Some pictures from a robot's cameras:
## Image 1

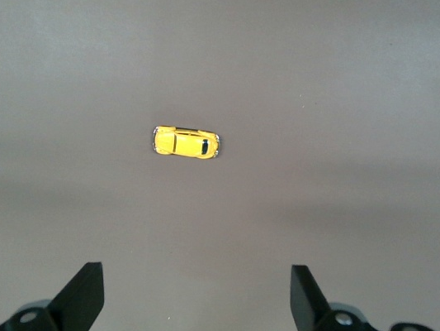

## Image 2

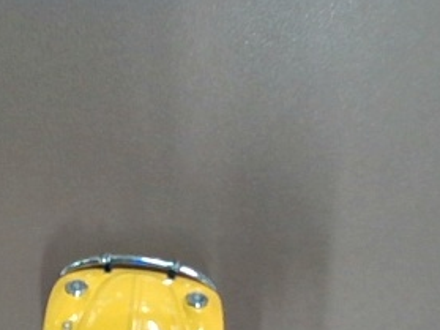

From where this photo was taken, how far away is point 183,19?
6.7 inches

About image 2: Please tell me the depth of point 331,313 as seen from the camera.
6.8 inches

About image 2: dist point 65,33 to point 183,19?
1.3 inches

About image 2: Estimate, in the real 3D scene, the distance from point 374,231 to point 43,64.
4.0 inches

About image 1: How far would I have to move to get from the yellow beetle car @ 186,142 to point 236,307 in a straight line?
13.4 inches

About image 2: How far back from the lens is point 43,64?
6.5 inches

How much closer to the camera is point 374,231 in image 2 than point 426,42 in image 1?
13.0 inches

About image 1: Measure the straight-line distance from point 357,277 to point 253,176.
10.9 inches

